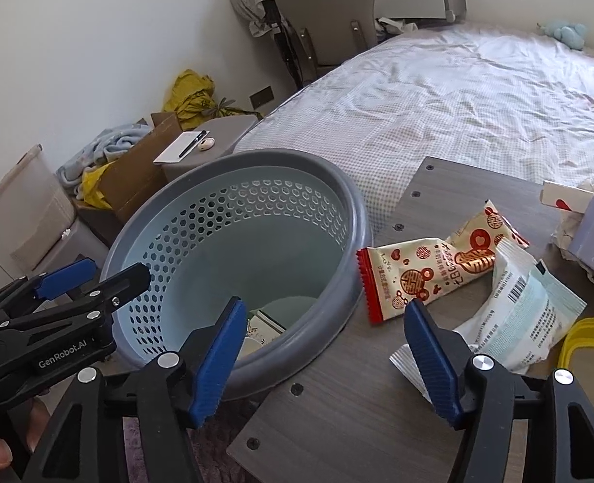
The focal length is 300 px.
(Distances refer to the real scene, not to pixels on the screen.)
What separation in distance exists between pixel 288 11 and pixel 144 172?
3.144ft

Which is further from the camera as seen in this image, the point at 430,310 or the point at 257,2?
the point at 257,2

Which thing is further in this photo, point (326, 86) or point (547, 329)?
point (326, 86)

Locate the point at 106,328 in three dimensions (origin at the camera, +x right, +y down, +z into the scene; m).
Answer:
(-0.086, 0.039, 0.110)

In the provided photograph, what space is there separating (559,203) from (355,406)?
18.6cm

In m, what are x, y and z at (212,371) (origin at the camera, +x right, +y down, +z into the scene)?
(-0.026, 0.039, 0.082)

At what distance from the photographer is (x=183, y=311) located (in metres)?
0.36

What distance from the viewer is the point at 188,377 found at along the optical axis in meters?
0.07

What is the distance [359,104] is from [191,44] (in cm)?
106.8

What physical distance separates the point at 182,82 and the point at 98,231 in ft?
2.45

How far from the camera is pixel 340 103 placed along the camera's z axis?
628 mm

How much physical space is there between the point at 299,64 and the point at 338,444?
1618 millimetres

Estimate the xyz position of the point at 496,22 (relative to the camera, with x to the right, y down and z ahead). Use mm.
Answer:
(1012, -1144, 968)

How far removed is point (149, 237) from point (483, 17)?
1.77 meters

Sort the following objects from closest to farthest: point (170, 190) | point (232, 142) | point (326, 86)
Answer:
point (170, 190) → point (326, 86) → point (232, 142)

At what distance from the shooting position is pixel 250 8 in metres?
1.14

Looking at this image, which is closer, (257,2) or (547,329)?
(547,329)

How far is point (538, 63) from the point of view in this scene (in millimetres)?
579

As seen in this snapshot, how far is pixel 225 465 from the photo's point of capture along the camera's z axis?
0.28 metres

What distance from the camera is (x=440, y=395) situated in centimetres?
7.1

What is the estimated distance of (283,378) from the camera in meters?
0.17

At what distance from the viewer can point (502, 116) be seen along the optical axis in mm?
446

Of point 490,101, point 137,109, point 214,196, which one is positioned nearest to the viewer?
point 214,196
